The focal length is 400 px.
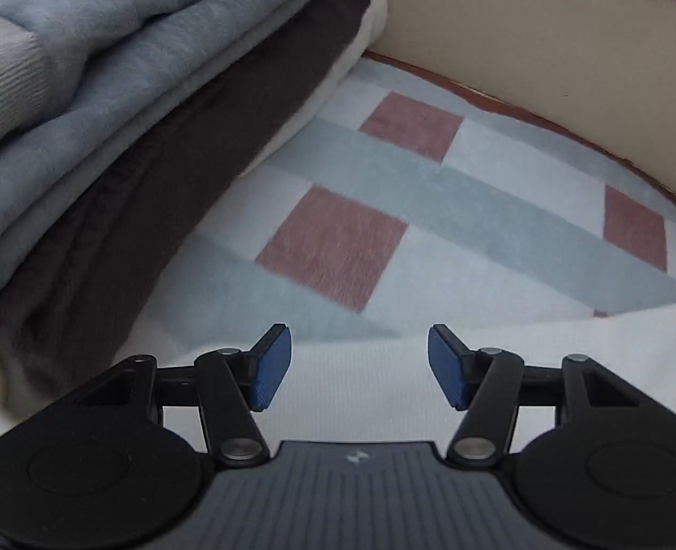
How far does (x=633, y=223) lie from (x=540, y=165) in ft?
0.317

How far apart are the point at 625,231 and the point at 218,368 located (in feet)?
1.025

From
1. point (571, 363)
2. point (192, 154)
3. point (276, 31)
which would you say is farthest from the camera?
point (276, 31)

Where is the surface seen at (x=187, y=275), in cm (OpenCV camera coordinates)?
(-9.1, 0.1, 22.8)

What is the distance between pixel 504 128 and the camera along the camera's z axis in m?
0.306

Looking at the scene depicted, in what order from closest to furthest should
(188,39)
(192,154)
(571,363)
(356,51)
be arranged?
1. (571,363)
2. (188,39)
3. (192,154)
4. (356,51)

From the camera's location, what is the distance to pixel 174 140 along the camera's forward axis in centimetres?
15.4

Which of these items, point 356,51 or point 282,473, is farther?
point 356,51

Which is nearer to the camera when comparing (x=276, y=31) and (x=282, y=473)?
(x=282, y=473)

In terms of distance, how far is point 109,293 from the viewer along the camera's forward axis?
13.2cm

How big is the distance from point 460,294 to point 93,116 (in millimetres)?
208

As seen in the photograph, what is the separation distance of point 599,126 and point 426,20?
182 mm

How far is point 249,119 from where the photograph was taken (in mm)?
184

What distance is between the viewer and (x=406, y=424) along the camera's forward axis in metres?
0.192

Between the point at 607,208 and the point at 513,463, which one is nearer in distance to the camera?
the point at 513,463

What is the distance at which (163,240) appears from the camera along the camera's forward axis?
152mm

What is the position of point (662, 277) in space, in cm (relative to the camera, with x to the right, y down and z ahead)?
(25.6, 0.9, 23.9)

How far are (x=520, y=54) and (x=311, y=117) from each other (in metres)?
0.186

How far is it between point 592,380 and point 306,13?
0.242m

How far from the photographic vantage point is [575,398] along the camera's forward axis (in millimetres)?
72

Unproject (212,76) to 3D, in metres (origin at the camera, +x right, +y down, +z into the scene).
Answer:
(-0.057, -0.087, 0.156)

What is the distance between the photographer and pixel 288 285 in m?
0.229

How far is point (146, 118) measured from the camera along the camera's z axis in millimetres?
134
